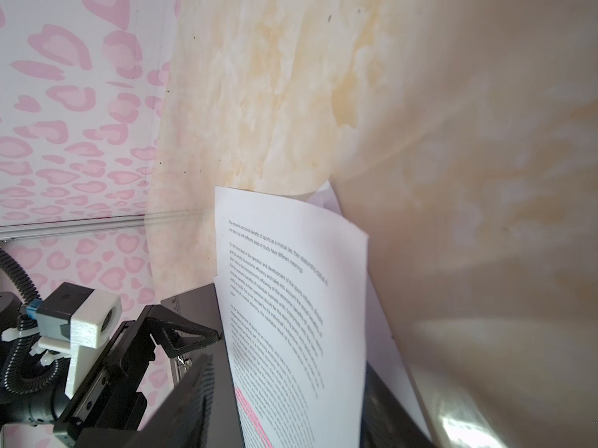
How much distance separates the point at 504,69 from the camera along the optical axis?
7.0cm

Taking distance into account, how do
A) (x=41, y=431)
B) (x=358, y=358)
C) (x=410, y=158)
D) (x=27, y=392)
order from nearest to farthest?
(x=410, y=158) < (x=358, y=358) < (x=27, y=392) < (x=41, y=431)

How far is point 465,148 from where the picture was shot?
0.258 ft

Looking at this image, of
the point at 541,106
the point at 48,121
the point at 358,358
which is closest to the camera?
the point at 541,106

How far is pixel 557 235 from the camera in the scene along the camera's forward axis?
0.066 m

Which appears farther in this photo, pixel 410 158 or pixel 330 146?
pixel 330 146

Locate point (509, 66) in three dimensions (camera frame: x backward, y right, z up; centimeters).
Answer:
(-7.0, 5.4, 3.8)

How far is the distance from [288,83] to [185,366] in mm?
472

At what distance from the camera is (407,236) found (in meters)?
0.095

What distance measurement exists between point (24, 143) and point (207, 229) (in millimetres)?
451

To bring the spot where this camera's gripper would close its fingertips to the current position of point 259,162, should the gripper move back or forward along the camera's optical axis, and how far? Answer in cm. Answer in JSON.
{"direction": "forward", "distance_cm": 7.8}

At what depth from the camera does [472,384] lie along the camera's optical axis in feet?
0.274

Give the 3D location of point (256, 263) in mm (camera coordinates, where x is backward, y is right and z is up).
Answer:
(-190, -33, -29)

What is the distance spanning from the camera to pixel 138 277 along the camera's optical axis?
2.708ft

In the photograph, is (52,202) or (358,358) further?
(52,202)

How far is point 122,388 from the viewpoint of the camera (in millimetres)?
224

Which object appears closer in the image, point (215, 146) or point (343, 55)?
point (343, 55)

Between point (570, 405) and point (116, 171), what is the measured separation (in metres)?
0.741

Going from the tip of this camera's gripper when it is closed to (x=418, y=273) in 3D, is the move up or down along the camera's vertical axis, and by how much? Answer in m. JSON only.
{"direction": "up", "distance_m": 0.034}

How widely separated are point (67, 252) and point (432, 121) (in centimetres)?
102.1

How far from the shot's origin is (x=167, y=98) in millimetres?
359

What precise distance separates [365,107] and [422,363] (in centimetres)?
9.3

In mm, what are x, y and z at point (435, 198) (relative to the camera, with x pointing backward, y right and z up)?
(-86, 44, 8)

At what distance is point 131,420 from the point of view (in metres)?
0.226

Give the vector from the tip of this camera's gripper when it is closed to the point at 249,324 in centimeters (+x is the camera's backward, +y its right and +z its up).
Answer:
(-11.9, -3.4, -3.1)

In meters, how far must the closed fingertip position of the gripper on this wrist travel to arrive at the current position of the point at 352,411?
0.058

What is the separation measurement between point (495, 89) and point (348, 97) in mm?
51
